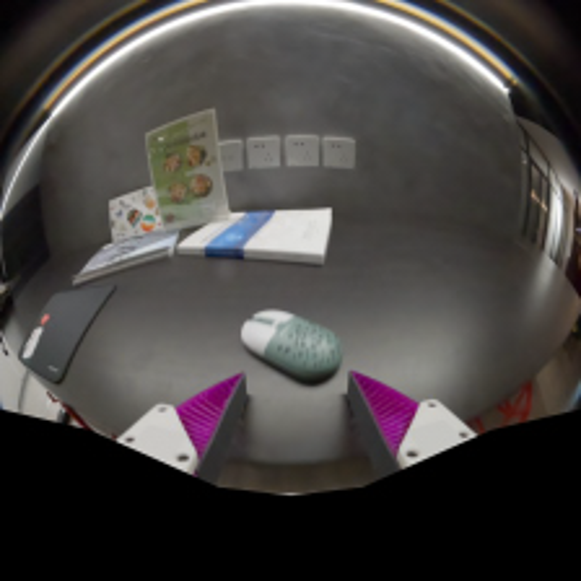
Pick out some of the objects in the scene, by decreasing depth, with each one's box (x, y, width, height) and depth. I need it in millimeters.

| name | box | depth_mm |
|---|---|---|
| white patterned card | [109, 187, 54, 54] | 555 |
| white wall socket | [322, 137, 33, 32] | 524 |
| white wall socket | [246, 135, 34, 34] | 522 |
| white wall socket | [285, 135, 37, 31] | 522 |
| white wall socket | [220, 140, 24, 31] | 516 |
| thin booklet | [145, 109, 83, 122] | 469 |
| white book | [73, 231, 106, 54] | 466 |
| white book | [176, 208, 156, 57] | 441 |
| green and white computer mouse | [241, 309, 101, 72] | 199 |

